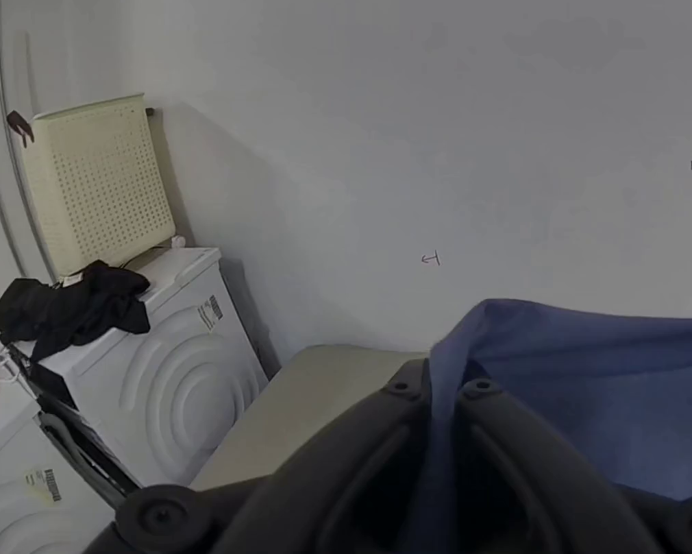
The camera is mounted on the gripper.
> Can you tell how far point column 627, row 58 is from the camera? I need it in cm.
52.7 centimeters.
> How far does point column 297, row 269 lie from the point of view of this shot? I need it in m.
Roughly 1.158 meters from the viewpoint.
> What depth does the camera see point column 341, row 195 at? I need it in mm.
Maybe 970 millimeters.
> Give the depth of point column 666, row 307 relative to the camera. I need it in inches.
That's 28.8 inches.
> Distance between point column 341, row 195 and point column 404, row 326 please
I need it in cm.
About 40.4 centimeters apart.
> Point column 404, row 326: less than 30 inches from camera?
No
